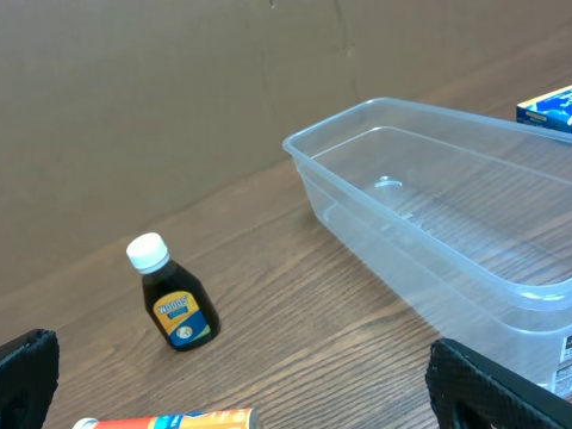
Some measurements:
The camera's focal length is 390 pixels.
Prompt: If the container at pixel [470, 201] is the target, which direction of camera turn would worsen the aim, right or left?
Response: left

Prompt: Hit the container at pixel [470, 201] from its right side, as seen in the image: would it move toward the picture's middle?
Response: yes

